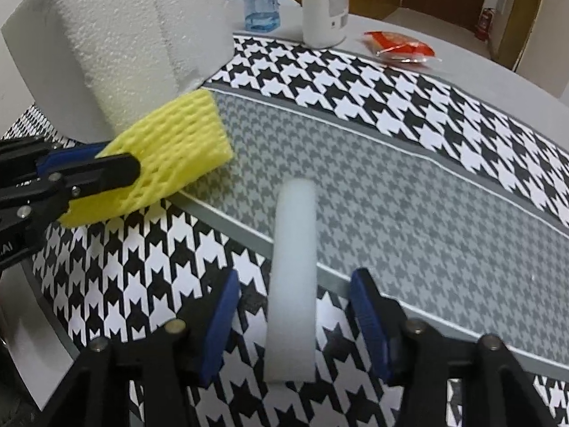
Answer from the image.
Does the white foam stick seen at x=293, y=283 fit in 55 millimetres of space side to side? Answer yes or no. Yes
I need to know which is nearer the camera, the bench seen at x=449, y=185 or the white foam stick seen at x=293, y=283. Tell me briefly. The white foam stick, it seems.
